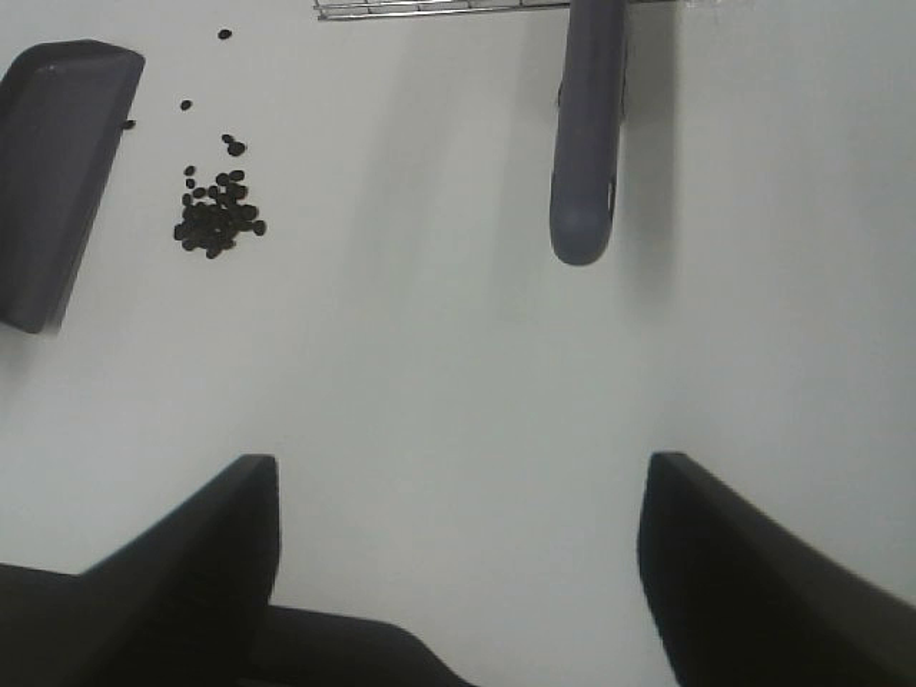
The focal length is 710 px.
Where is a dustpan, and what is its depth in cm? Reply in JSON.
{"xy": [59, 159], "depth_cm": 52.4}
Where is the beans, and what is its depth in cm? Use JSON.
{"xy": [218, 223], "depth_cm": 48.8}
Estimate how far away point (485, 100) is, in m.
0.48
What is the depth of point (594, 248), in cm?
31.5
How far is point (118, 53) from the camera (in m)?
0.54
